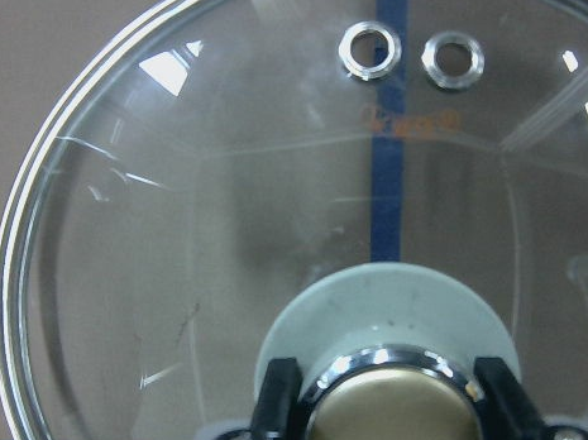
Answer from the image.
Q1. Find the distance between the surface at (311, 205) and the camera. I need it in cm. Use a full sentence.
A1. Along the camera's viewing axis, the surface at (311, 205) is 20.0 cm out.

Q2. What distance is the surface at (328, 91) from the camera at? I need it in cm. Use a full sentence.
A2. The surface at (328, 91) sits 19.4 cm from the camera.

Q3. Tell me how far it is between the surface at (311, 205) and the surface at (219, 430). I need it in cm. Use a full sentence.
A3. Measured in 3D, the distance from the surface at (311, 205) to the surface at (219, 430) is 8.8 cm.

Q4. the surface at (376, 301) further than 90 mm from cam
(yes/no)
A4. Yes

